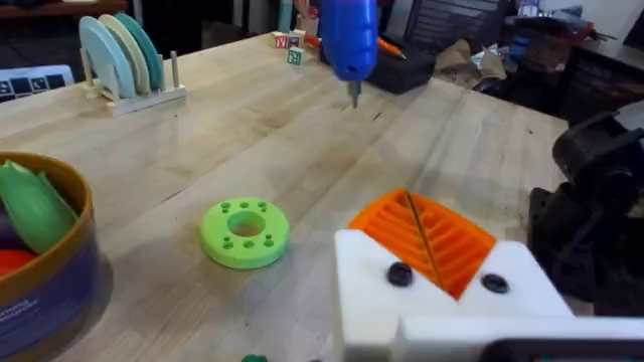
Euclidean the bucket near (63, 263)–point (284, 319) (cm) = 16.9
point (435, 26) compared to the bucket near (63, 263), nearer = bucket near (63, 263)
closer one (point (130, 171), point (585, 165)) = point (585, 165)
